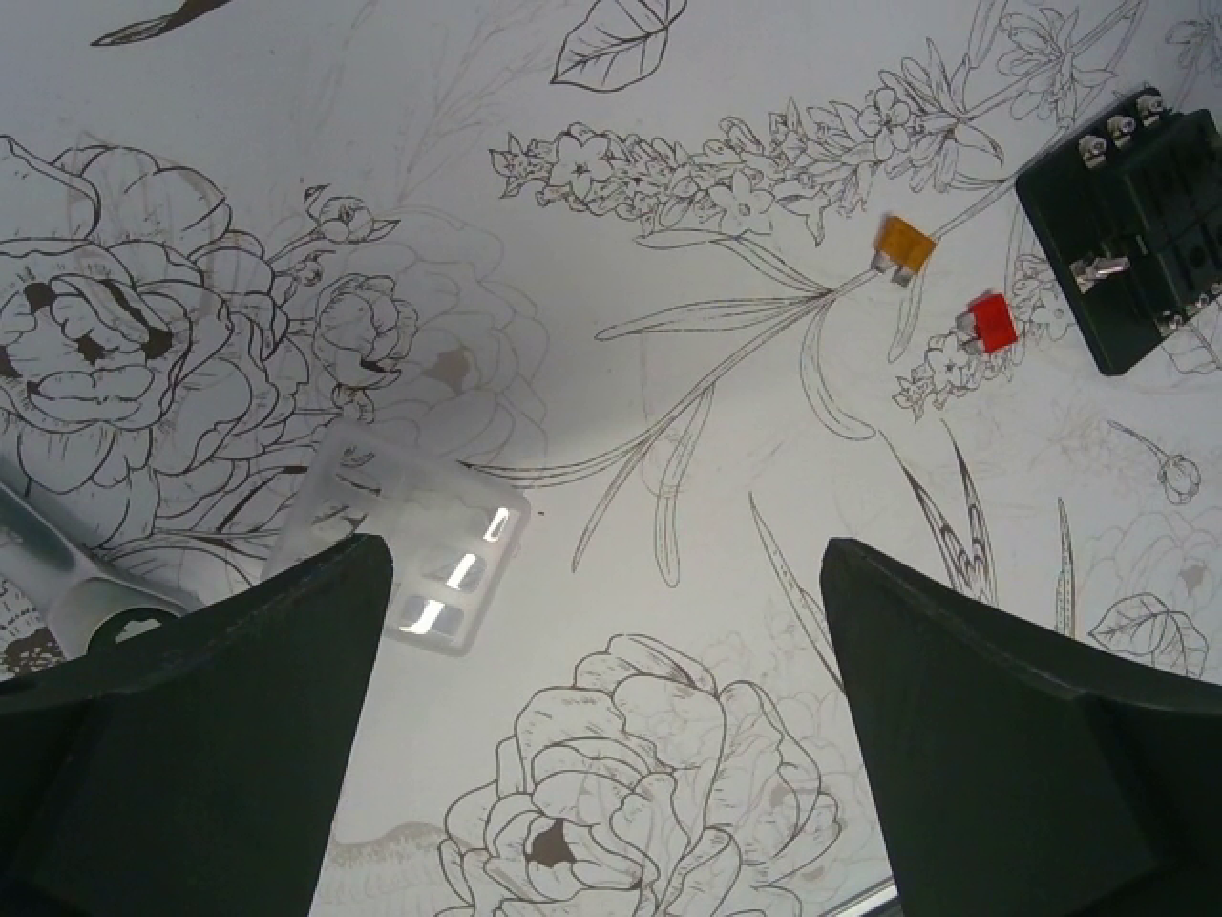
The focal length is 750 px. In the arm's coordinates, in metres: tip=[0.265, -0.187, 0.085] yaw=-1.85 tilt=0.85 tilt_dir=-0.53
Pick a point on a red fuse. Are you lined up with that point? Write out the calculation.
Red fuse: pixel (986, 319)
Going straight down, the gripper lands at: (519, 505)
Gap right in the image: about 0.168 m
Gap up in the image: about 0.062 m
Image right, in the arm's axes = (cos(yaw), sin(yaw)) = (cos(-1.85), sin(-1.85)) = (-0.276, -0.961)
Image up, in the arm's axes = (-sin(yaw), cos(yaw)) = (0.961, -0.276)
Move = gap right * image right + gap up * image up = 0.168 * (-0.276, -0.961) + 0.062 * (0.961, -0.276) = (0.013, -0.179) m
Goal = tip + move = (0.265, -0.187) + (0.013, -0.179) = (0.278, -0.366) m
Distance to move = sqrt(0.013^2 + (-0.179)^2) = 0.179 m
Lined up (within 0.02 m)? 0.179 >= 0.02, so no
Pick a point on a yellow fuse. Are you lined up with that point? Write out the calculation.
Yellow fuse: pixel (902, 247)
Going straight down, the gripper lands at: (519, 505)
Gap right in the image: about 0.132 m
Gap up in the image: about 0.085 m
Image right, in the arm's axes = (cos(yaw), sin(yaw)) = (cos(-1.85), sin(-1.85)) = (-0.276, -0.961)
Image up, in the arm's axes = (-sin(yaw), cos(yaw)) = (0.961, -0.276)
Move = gap right * image right + gap up * image up = 0.132 * (-0.276, -0.961) + 0.085 * (0.961, -0.276) = (0.045, -0.150) m
Goal = tip + move = (0.265, -0.187) + (0.045, -0.150) = (0.310, -0.337) m
Distance to move = sqrt(0.045^2 + (-0.150)^2) = 0.157 m
Lined up (within 0.02 m)? 0.157 >= 0.02, so no
